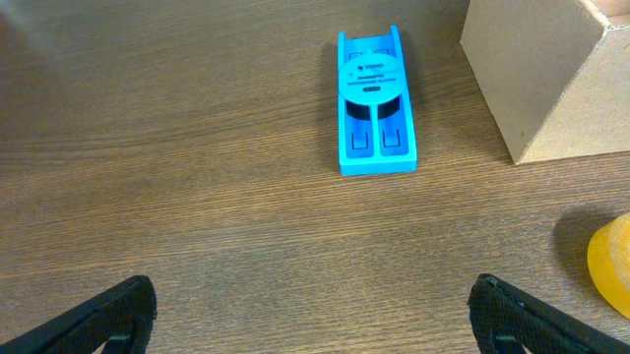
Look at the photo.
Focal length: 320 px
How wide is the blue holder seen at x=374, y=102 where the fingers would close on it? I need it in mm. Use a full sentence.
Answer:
A grasp on the blue holder seen at x=374, y=102 requires a jaw opening of about 52 mm.
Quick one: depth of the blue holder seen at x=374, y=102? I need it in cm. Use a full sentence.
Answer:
Relative to the camera, the blue holder seen at x=374, y=102 sits at a depth of 23.0 cm.
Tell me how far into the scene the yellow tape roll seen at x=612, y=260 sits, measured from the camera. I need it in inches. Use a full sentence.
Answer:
The range from the camera to the yellow tape roll seen at x=612, y=260 is 6.4 in.
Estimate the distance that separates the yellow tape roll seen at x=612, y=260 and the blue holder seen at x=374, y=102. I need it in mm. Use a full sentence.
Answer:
The estimated distance from the blue holder seen at x=374, y=102 to the yellow tape roll seen at x=612, y=260 is 161 mm.
